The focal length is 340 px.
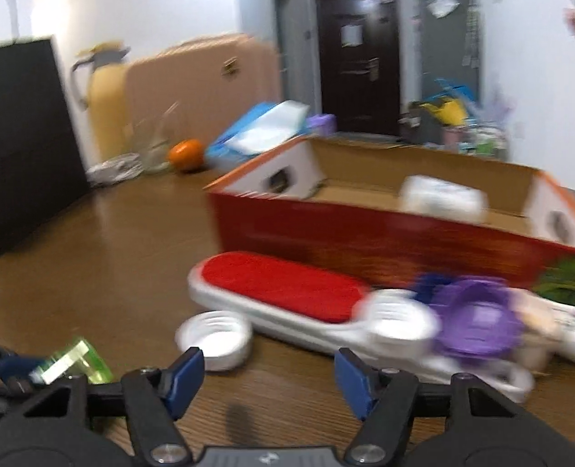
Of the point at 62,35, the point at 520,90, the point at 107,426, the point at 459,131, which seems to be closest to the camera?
the point at 107,426

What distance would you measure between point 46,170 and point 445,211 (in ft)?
1.90

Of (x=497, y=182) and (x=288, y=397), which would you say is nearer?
(x=288, y=397)

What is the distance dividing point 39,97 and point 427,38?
9.658 ft

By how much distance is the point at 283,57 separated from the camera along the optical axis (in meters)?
3.58

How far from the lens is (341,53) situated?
13.909 ft

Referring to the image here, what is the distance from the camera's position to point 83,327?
0.739 ft

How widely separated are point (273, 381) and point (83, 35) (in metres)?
4.25

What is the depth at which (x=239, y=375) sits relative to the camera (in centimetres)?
18.5

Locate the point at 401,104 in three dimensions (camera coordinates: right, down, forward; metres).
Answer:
(1.583, -1.828, 4.285)

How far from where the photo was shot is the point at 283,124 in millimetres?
479

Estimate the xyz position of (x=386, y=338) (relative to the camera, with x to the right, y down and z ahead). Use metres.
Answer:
(0.051, 0.053, 0.162)

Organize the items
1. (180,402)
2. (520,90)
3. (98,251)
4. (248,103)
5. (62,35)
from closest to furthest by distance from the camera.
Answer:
(180,402) < (98,251) < (248,103) < (520,90) < (62,35)

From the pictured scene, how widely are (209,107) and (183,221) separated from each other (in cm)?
29.4

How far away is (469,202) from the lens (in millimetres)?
304

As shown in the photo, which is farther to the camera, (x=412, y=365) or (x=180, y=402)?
(x=412, y=365)

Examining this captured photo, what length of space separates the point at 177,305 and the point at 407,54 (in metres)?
4.79

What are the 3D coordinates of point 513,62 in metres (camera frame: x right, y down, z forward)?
(1.354, -1.073, 1.504)

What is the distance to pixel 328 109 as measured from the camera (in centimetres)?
467.5

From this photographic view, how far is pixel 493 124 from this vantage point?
79.08 inches

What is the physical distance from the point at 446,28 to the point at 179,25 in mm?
2322

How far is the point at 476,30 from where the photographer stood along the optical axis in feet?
7.15
